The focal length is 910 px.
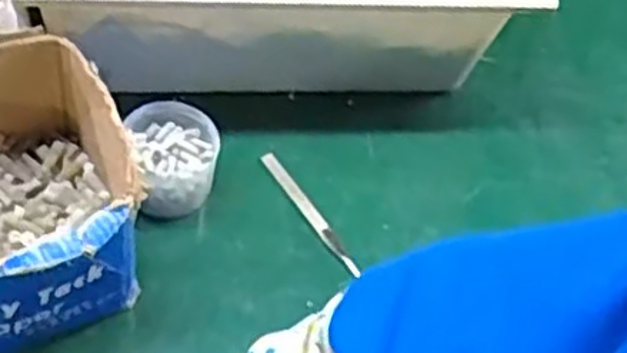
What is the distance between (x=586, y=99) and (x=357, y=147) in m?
0.191

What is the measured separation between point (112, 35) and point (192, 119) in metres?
0.077

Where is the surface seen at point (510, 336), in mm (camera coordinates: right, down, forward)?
(56, 46, 265)

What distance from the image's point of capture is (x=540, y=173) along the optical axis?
0.685m

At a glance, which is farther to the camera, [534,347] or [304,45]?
[304,45]

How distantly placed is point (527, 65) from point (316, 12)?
8.68 inches

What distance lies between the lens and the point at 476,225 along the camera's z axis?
0.656 m

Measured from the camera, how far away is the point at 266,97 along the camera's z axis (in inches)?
27.06

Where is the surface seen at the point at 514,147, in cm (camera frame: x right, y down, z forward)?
(15.0, -2.1, 69.4)

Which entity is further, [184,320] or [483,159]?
[483,159]

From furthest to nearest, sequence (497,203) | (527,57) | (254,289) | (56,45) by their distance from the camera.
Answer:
(527,57) → (497,203) → (254,289) → (56,45)

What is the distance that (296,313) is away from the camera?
58.4 cm

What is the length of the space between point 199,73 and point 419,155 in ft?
0.564

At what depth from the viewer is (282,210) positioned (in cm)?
63.0

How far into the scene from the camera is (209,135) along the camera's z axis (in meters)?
0.612

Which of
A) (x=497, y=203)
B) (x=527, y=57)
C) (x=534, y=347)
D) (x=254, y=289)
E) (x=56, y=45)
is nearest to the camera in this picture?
(x=534, y=347)

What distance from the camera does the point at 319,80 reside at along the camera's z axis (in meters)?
0.681

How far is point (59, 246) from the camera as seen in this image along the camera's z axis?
466mm

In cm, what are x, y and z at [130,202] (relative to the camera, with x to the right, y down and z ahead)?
(-9.9, 1.4, 48.6)

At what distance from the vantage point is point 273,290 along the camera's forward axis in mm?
593

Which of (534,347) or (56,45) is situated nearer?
(534,347)

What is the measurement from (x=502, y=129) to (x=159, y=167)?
267mm

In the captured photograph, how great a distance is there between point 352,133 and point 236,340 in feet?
0.623
